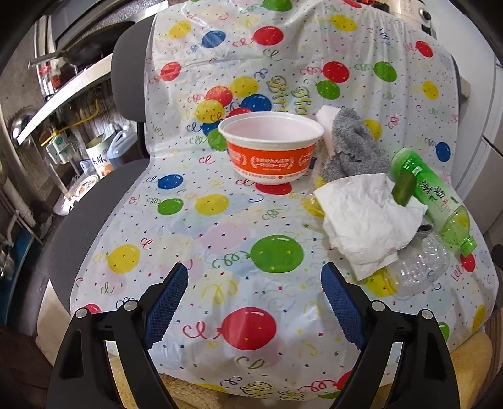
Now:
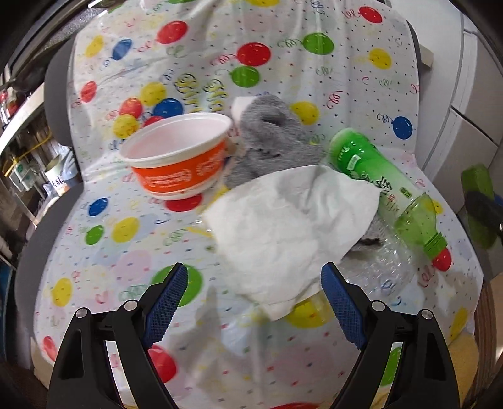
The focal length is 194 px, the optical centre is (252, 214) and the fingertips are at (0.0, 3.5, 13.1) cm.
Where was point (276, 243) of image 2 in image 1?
[367, 220]
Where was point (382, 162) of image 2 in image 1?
[434, 176]
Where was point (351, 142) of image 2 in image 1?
[411, 159]
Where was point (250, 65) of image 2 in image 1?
[333, 81]
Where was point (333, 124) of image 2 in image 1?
[392, 142]
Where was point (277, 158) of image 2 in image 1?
[361, 163]
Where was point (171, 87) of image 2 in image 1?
[264, 85]
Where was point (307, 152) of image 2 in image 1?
[381, 163]
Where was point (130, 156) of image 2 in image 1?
[236, 134]
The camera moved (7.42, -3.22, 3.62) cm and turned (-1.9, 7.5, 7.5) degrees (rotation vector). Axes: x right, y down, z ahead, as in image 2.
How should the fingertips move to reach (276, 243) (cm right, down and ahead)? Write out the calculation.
Match in image 1: (367, 220)
Lens distortion: too large to triangulate
Depth ≈ 14.0 cm
Right of the camera = (x - centre x) * depth / focal length = (276 - 252) * 14.0 / 194 = 1.7 cm
Down from the camera = (y - centre y) * depth / focal length = (243 - 214) * 14.0 / 194 = 2.1 cm
Offset = (right, down, depth) - fingertips = (1.7, 2.1, 14.0) - (0.0, 3.5, 13.1) = (1.7, -1.4, 0.9) cm
Between the fingers? maybe
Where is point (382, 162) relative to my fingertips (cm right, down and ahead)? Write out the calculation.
Match in image 1: (434, 176)
Lens distortion: too large to triangulate
Depth ≈ 19.5 cm
Right of the camera ≈ 16.1 cm
Down from the camera ≈ -6.4 cm
Offset = (right, down, depth) - fingertips = (16.1, -6.4, 19.5) - (0.0, 3.5, 13.1) = (16.1, -9.9, 6.4) cm
Between the fingers? no
